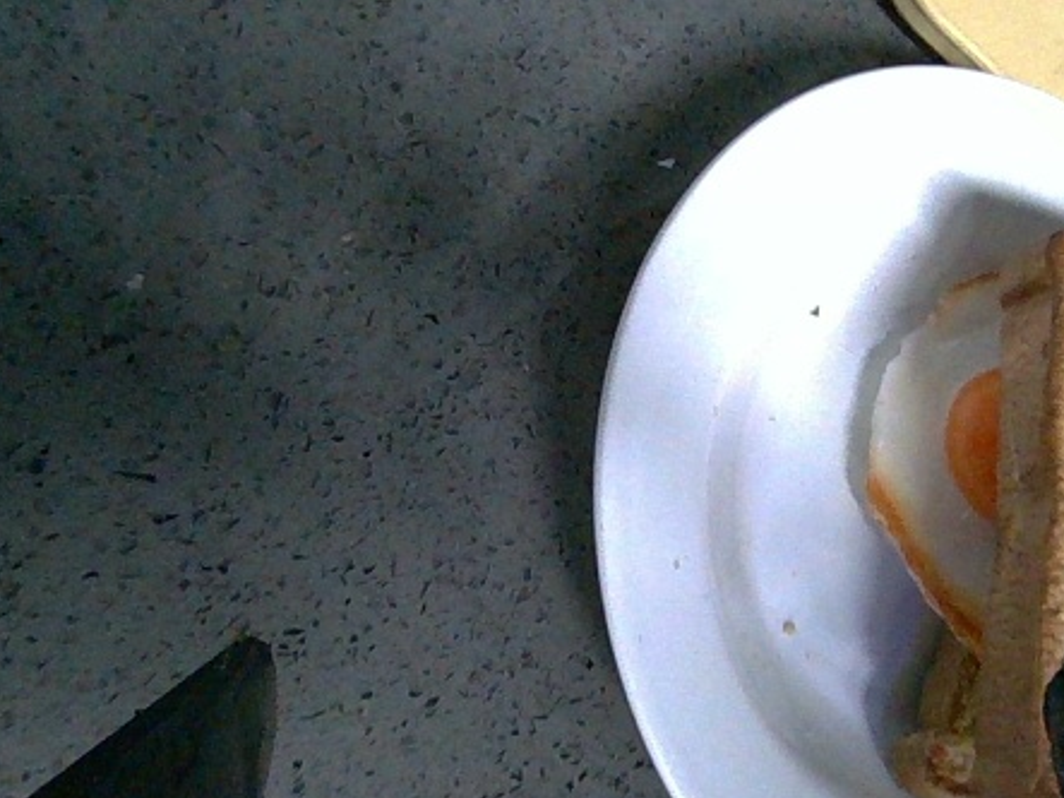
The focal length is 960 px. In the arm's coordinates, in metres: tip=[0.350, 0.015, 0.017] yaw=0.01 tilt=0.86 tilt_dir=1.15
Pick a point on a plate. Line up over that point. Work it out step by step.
Plate: pixel (769, 626)
Spot straight below the gripper: (392, 684)
Gap right in the picture ≈ 0.082 m
Gap up in the picture ≈ 0.015 m
Picture right, in the arm's axes = (cos(yaw), sin(yaw)) = (cos(0.01), sin(0.01)) = (1.000, 0.010)
Picture up, in the arm's axes = (-sin(yaw), cos(yaw)) = (-0.010, 1.000)
Move = gap right · picture right + gap up · picture up = 0.082 · (1.000, 0.010) + 0.015 · (-0.010, 1.000) = (0.082, 0.016) m
New position = tip + move = (0.350, 0.015) + (0.082, 0.016) = (0.432, 0.031) m
Distance to move = √(0.082² + 0.016²) = 0.084 m
Lined up before the move (within 0.02 m)? 0.084 ≥ 0.02, so no
